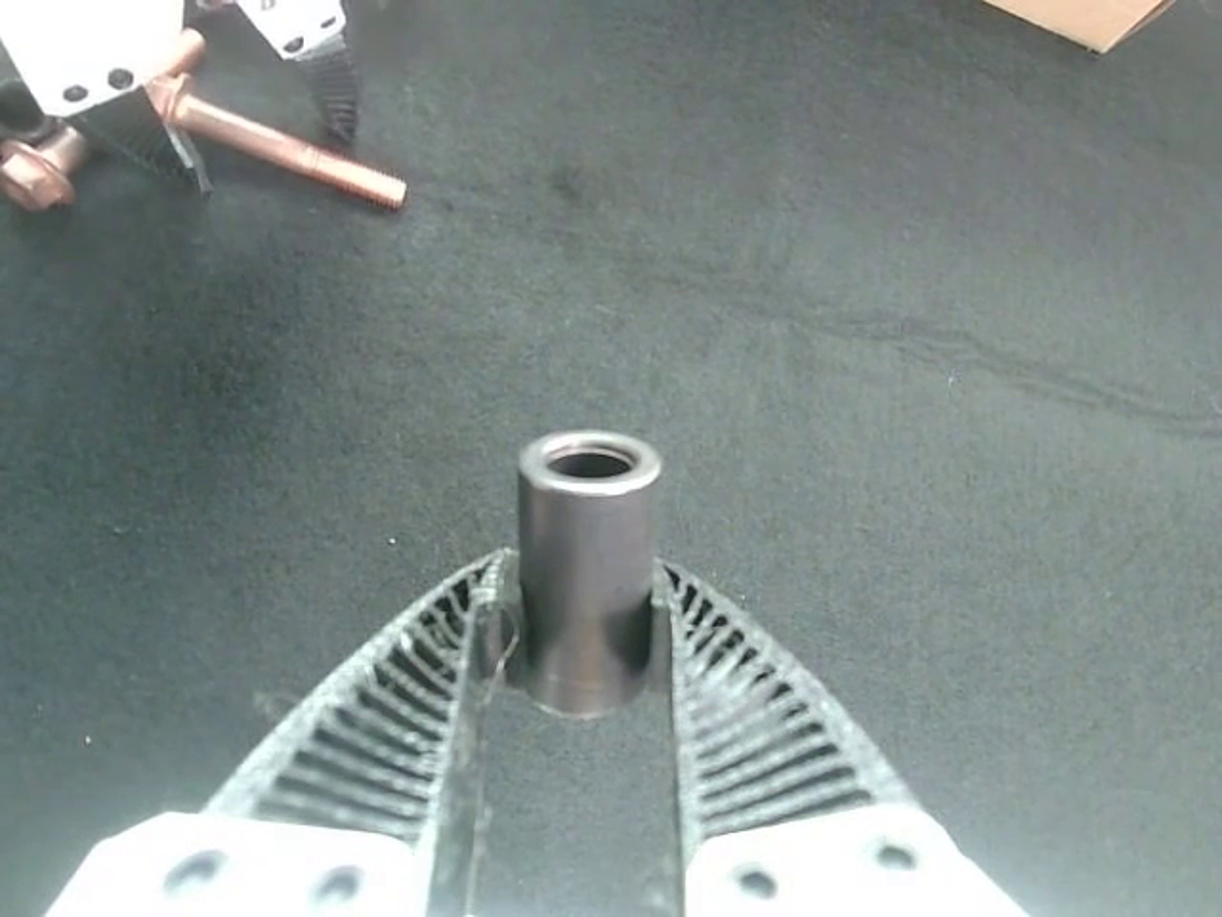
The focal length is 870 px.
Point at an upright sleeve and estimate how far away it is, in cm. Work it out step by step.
Position in the image: (589, 535)
Opposite edges: (520, 570), (653, 577)
Apparent span = √((653 − 520)² + (577 − 570)²) = 133 px
Actual span ≈ 1.9 cm
Distance = focal length × actual span / apparent span = 870 × 1.9 / 133 = 12.4 cm
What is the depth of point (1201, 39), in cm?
43.9
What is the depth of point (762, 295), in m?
0.305
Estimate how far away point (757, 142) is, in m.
0.327
